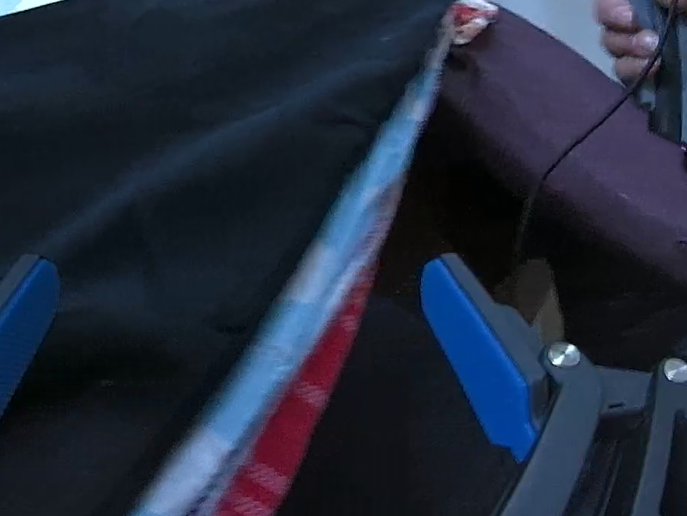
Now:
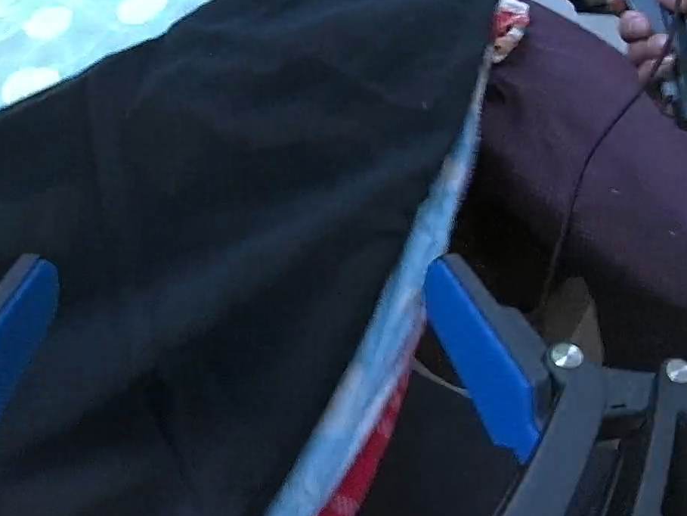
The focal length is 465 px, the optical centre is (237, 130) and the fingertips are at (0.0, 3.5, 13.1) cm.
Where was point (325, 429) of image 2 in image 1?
[290, 294]
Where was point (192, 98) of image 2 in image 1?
[190, 13]
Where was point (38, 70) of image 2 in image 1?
out of view
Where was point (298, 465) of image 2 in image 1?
[263, 325]
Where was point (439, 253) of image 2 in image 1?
[401, 168]
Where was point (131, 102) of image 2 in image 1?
[138, 10]
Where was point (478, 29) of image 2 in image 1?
out of view
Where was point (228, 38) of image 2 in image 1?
out of view
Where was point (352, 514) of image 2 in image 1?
[321, 407]
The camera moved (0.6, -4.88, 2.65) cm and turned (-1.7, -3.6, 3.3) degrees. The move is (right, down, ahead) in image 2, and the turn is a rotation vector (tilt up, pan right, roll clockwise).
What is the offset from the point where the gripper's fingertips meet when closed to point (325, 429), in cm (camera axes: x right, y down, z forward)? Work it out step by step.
Same point in image 1: (290, 294)
Lens distortion: too large to triangulate
Estimated depth ≈ 12.6 cm
Right of the camera ≈ 2.9 cm
Down from the camera ≈ 9.7 cm
Offset = (right, down, depth) - fingertips = (2.9, 9.7, 12.6) - (0.0, 3.5, 13.1) = (2.9, 6.2, -0.5) cm
Between the fingers? no
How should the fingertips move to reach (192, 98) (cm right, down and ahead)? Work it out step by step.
Same point in image 1: (190, 13)
Lens distortion: small
Without the rotation = (190, 13) rotated by (1.7, 3.6, -3.3) degrees = (212, 1)
Parallax in y = 1 - 98 = -97 px
Pixels from centre = 1 - 130 = -129 px
Depth = (focal length · move down - pixels from centre · move ahead) / parallax = (465 · (-4.88) - (-129) · 2.65) / (-97) = (-2269.2 - (-341.85)) / (-97) = -1927.35 / (-97) = 19.9 cm
Right of the camera = (x - centre x) · depth / focal length = (192 - 237) · 19.9 / 465 = -1.9 cm
Down from the camera = (y - centre y) · depth / focal length = (98 - 130) · 19.9 / 465 = -1.4 cm
Offset = (right, down, depth) - fingertips = (-1.9, -1.4, 19.9) - (0.0, 3.5, 13.1) = (-1.9, -4.9, 6.8) cm
Between the fingers? no
